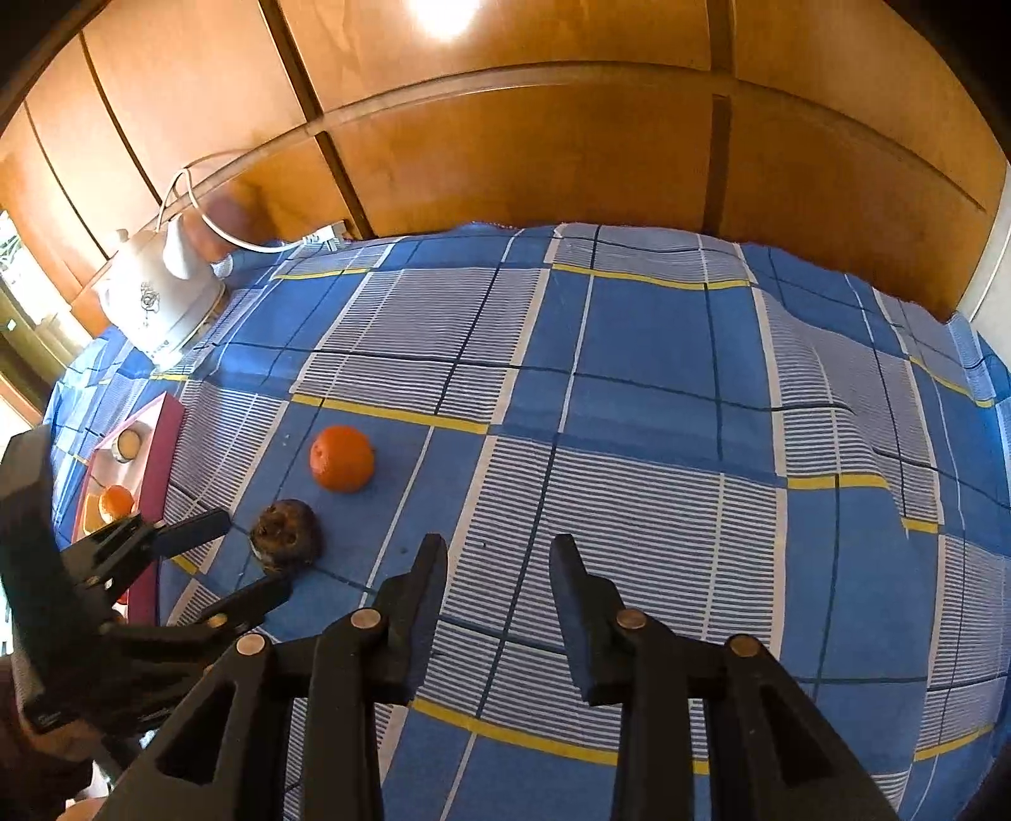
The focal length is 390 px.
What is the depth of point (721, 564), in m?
0.161
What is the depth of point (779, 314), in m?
0.211
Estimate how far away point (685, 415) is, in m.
0.206
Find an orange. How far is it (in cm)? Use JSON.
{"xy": [342, 463], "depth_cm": 20.1}
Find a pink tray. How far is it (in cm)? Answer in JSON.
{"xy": [163, 431], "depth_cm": 25.8}
